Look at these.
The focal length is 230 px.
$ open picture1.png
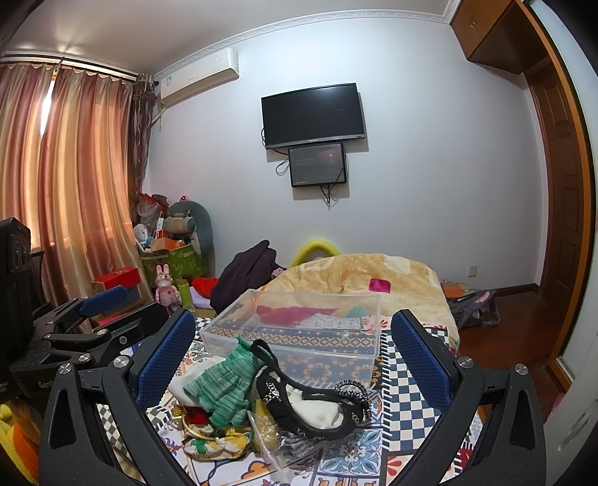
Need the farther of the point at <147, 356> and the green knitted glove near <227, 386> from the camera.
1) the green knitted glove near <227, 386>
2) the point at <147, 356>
1
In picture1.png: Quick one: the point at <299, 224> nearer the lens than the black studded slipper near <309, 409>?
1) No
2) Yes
1
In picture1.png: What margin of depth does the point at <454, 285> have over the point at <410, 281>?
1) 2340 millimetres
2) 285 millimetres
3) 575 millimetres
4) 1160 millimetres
3
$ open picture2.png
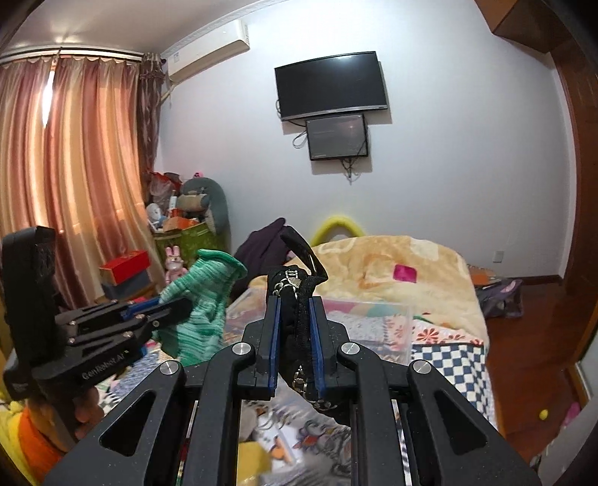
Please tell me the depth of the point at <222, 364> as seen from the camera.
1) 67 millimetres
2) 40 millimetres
1
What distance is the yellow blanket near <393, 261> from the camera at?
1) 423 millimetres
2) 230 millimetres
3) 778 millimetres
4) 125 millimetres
3
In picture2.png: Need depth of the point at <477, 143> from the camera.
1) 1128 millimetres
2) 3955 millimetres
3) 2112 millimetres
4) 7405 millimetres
1
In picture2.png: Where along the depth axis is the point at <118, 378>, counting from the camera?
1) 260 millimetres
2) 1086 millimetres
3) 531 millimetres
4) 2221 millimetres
1
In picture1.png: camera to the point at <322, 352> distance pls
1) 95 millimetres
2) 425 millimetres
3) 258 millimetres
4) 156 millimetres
3
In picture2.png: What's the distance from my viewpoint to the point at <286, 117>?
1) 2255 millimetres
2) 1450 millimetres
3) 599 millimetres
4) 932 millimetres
2
